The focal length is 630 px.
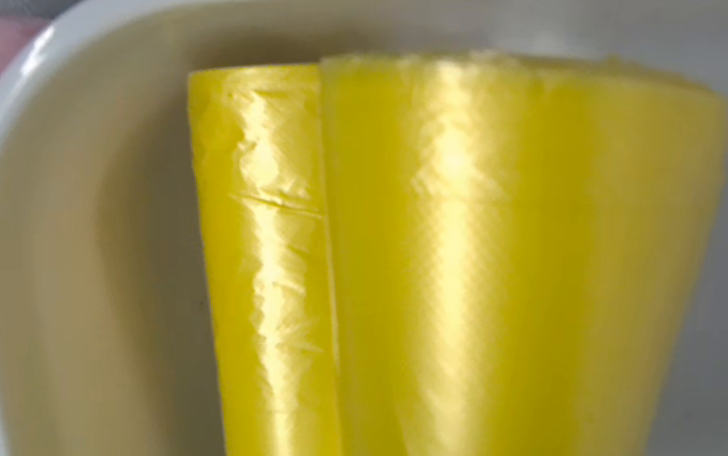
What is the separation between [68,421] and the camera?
14.2 cm

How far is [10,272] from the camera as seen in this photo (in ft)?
0.419

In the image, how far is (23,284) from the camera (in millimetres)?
131

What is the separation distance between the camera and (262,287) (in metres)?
0.109

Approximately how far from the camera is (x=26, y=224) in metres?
0.130

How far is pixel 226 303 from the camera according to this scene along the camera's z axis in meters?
0.117

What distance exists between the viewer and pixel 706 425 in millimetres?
178

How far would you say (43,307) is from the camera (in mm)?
136
